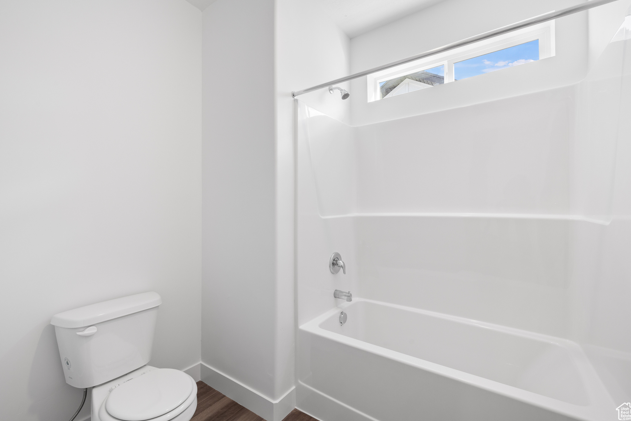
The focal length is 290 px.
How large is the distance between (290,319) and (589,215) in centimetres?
161

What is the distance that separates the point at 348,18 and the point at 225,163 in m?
1.44

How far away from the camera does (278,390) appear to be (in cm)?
162

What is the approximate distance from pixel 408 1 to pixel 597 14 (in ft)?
3.52

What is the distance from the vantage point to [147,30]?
1.77 m

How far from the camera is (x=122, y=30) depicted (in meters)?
1.66

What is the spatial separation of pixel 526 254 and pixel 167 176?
221cm

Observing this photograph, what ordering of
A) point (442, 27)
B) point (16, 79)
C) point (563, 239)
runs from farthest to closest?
point (442, 27) > point (563, 239) > point (16, 79)

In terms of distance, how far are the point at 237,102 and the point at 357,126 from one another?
3.18 feet

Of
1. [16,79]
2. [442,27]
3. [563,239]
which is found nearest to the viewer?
[16,79]

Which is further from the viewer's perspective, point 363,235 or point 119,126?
point 363,235

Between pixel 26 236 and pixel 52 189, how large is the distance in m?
0.24

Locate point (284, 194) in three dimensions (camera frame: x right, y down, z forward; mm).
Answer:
(-176, -89, 1667)

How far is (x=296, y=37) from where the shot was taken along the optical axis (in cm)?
179

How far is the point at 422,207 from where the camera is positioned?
2.06 metres

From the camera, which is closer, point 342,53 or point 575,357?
point 575,357

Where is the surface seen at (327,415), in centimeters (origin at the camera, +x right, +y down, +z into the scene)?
(7, 110, 157)

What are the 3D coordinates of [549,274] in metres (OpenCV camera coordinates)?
(1.30, 0.35, 1.61)

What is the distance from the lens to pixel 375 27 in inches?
90.9

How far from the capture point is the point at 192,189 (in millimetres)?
2012

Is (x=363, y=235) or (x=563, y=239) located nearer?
(x=563, y=239)

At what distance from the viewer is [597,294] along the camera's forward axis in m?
1.26

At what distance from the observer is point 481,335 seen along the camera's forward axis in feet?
5.64
